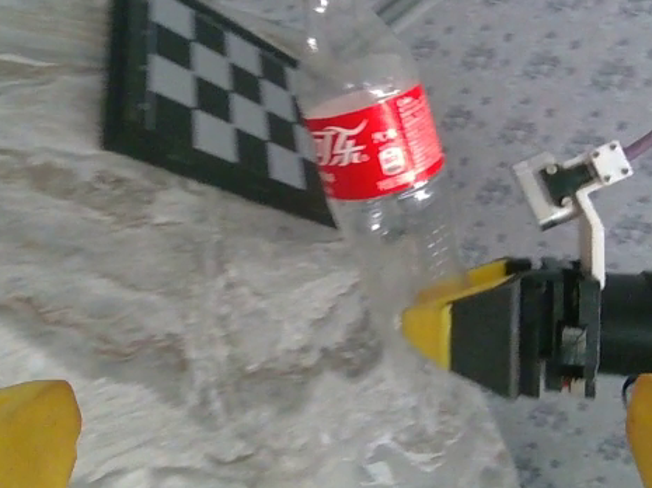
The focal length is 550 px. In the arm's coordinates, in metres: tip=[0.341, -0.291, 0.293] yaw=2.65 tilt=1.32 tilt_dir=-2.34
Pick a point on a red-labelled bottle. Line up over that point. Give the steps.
Red-labelled bottle: pixel (361, 93)
Spot straight below the gripper: below the picture
Offset right in the picture ≈ 0.052 m
Offset up in the picture ≈ 0.183 m
Picture right, in the arm's axes = (cos(yaw), sin(yaw)) = (cos(2.65), sin(2.65)) = (-0.882, 0.472)
Picture up, in the arm's axes = (-sin(yaw), cos(yaw)) = (-0.472, -0.882)
Move = offset right × picture right + offset up × picture up = 0.052 × (-0.882, 0.472) + 0.183 × (-0.472, -0.882) = (-0.132, -0.137) m
Target = tip + move = (0.341, -0.291) + (-0.132, -0.137) = (0.209, -0.428) m
Distance to move = √((-0.132)² + (-0.137)²) = 0.190 m
Lined up before the move (within 0.02 m)? 0.190 ≥ 0.02, so no
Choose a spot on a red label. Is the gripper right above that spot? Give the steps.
Red label: pixel (380, 149)
Spot straight below the gripper: below the picture
Offset right in the picture ≈ 0.074 m
Offset up in the picture ≈ 0.167 m
Picture right, in the arm's axes = (cos(yaw), sin(yaw)) = (cos(2.65), sin(2.65)) = (-0.882, 0.472)
Picture up, in the arm's axes = (-sin(yaw), cos(yaw)) = (-0.472, -0.882)
Move = offset right × picture right + offset up × picture up = 0.074 × (-0.882, 0.472) + 0.167 × (-0.472, -0.882) = (-0.144, -0.112) m
Target = tip + move = (0.341, -0.291) + (-0.144, -0.112) = (0.197, -0.403) m
Distance to move = √((-0.144)² + (-0.112)²) = 0.182 m
Lined up (within 0.02 m)? 0.182 ≥ 0.02, so no
